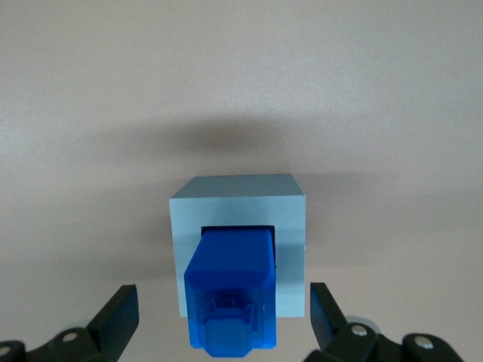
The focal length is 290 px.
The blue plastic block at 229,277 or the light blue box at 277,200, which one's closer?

the blue plastic block

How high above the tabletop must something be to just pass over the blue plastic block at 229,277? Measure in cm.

15.4 cm

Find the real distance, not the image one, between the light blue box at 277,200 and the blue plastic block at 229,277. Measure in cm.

6.9 cm

